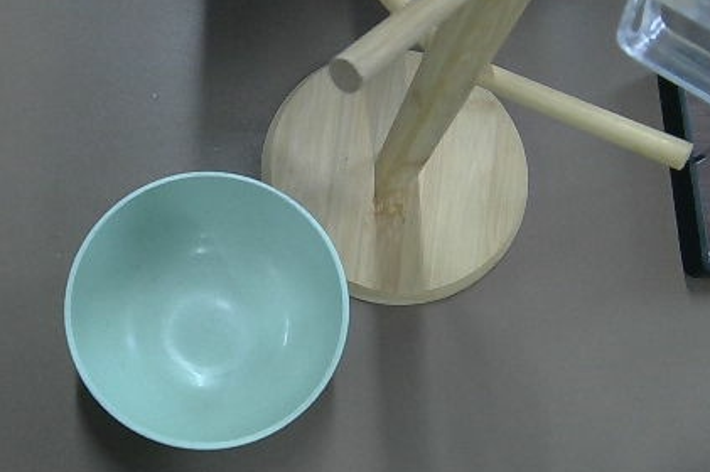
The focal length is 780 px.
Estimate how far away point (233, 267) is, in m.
0.417
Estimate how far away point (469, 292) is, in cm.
43.2
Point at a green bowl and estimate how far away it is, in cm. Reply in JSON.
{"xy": [208, 299], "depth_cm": 41.8}
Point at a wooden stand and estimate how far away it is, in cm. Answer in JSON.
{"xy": [392, 144], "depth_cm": 38.9}
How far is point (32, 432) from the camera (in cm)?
40.8
